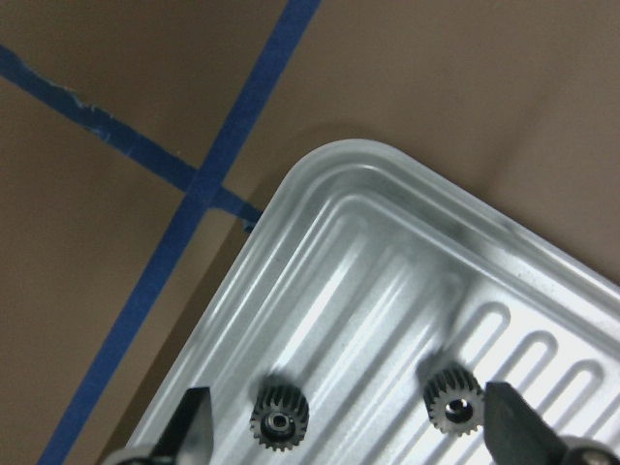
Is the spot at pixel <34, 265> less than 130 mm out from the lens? No
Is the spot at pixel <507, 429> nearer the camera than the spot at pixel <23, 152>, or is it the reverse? The spot at pixel <507, 429>
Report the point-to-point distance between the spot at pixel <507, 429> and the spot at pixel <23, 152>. Around 194 mm
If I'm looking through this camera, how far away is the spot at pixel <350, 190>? Around 162 mm
